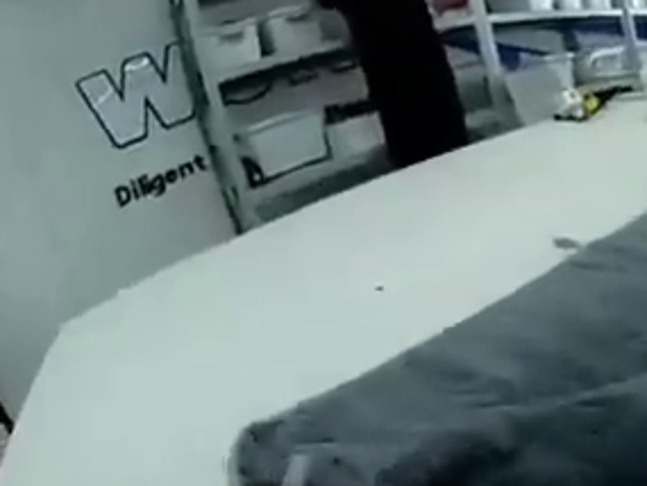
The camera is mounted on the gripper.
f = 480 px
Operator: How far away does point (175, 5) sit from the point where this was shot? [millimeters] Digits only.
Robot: 2416
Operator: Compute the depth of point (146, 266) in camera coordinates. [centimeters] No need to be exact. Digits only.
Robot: 252
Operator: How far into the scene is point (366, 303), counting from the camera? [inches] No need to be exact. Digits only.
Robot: 18
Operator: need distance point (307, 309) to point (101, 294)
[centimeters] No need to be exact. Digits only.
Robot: 227
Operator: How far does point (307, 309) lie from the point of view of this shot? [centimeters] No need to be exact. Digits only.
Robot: 50
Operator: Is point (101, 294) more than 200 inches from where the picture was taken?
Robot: no
